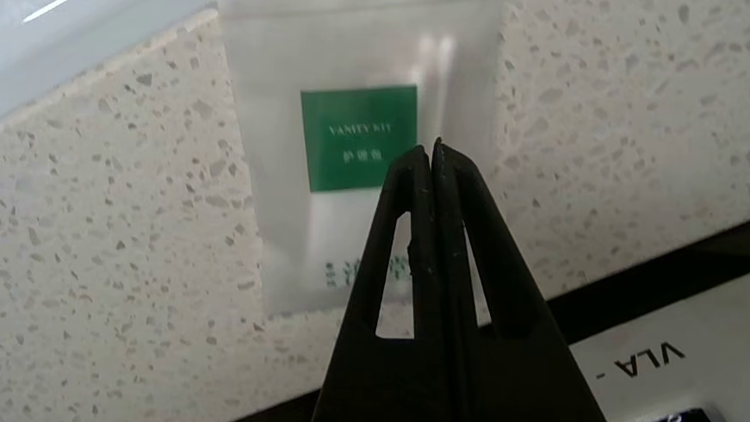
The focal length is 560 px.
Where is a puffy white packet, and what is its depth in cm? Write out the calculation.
Position in the image: (362, 56)
Opposite edges: (246, 152), (493, 117)
Span in pixels = √((493 − 246)² + (152 − 117)²) = 249 px
Actual span ≈ 6.7 cm
Distance from the camera = focal length × actual span / span in pixels = 560 × 6.7 / 249 = 15.1 cm
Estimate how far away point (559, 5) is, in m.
0.140
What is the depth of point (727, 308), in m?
0.289
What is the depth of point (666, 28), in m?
0.145
